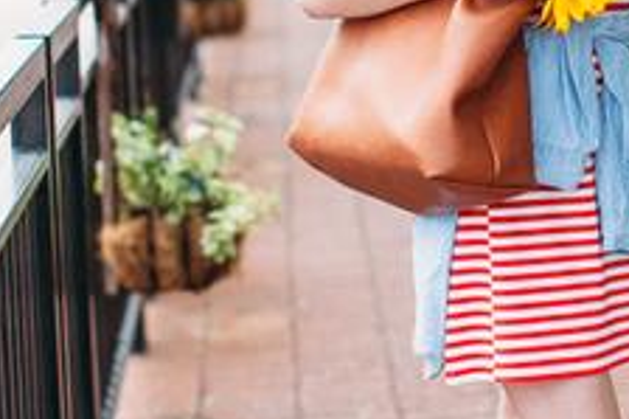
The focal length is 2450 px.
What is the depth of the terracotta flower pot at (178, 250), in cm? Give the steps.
Edge pixels: (99, 253), (241, 253)
Actual size ≈ 32.8 cm
Size in the image = 241 - 99 = 142 px
Distance from the camera = focal length * actual size / size in the image = 2450 * 32.8 / 142 = 565.9 cm
